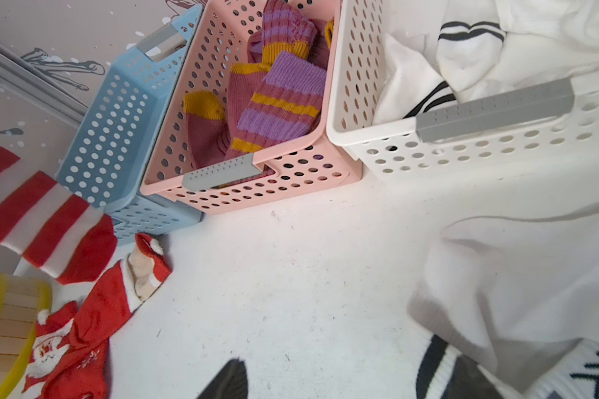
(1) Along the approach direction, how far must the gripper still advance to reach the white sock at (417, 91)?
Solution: Approx. 23.4cm.
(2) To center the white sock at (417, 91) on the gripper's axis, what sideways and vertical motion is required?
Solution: Move the gripper 6.1cm to the right and 2.8cm up.
